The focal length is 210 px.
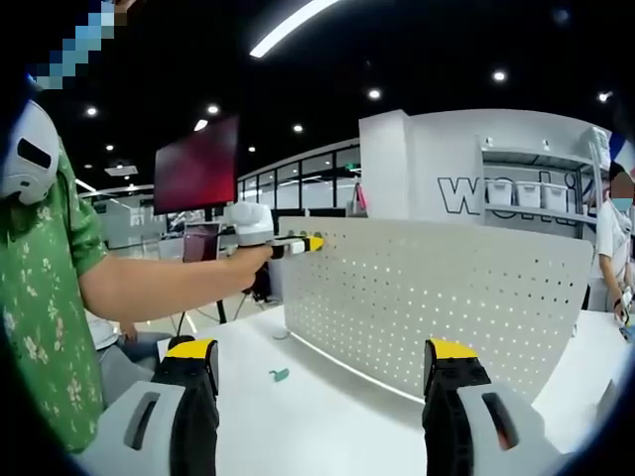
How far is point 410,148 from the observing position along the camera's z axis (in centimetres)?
239.3

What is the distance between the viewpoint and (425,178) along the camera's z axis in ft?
8.018

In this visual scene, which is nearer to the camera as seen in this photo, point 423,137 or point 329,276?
point 329,276

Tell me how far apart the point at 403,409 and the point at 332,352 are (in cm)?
24.3

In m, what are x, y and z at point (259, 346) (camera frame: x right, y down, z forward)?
(-0.184, 0.303, 0.558)

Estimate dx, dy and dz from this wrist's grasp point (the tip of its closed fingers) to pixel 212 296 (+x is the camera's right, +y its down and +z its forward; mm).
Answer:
(-184, 26, 170)

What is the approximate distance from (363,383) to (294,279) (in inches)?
13.18

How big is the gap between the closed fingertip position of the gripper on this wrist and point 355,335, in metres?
0.348

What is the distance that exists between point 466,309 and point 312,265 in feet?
1.185

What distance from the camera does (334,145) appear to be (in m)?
3.934

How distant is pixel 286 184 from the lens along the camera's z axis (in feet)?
16.503

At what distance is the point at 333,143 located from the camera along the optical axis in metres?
3.938

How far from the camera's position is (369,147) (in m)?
2.663

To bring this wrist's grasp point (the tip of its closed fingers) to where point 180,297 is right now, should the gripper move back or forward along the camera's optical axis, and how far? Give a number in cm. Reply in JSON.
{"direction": "forward", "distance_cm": 12.3}

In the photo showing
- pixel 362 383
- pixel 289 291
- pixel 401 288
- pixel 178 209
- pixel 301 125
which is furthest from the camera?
pixel 301 125

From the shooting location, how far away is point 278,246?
0.367 metres

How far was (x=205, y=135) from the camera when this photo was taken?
67.1 cm

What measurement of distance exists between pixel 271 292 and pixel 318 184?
2676 mm

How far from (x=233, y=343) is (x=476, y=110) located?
3.262 metres

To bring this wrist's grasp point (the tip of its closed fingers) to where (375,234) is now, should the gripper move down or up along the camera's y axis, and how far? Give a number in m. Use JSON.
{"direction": "up", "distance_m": 0.075}

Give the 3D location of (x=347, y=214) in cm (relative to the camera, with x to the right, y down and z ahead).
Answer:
(37.6, -43.0, 289.1)

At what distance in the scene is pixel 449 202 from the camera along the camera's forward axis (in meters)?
2.250

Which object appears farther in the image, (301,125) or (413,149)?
(301,125)

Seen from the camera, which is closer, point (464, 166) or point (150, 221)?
point (464, 166)

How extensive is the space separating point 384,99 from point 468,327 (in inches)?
132.49

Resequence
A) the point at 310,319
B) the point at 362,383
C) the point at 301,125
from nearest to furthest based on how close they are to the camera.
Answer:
the point at 362,383
the point at 310,319
the point at 301,125

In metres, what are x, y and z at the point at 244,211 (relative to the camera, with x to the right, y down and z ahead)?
(-0.123, -0.055, 0.321)
